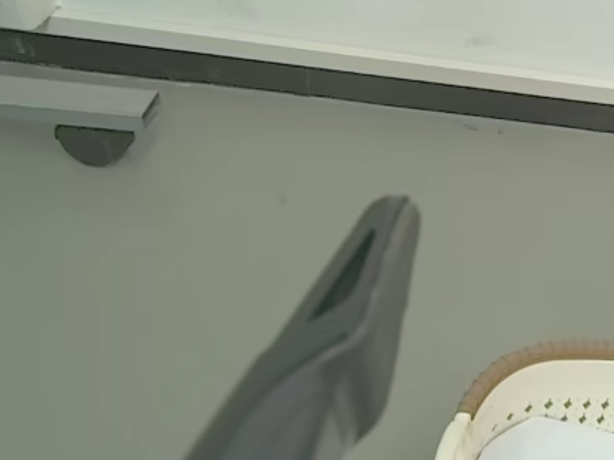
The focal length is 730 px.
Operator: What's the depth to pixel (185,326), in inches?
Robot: 26.2 inches
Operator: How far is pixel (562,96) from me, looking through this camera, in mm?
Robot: 760 millimetres
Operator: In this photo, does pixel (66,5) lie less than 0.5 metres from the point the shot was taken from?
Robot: No
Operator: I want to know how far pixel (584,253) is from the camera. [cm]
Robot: 67.5 centimetres
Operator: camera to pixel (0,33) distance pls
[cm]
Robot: 87.9 centimetres
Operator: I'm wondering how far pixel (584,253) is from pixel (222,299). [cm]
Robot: 33.1 centimetres
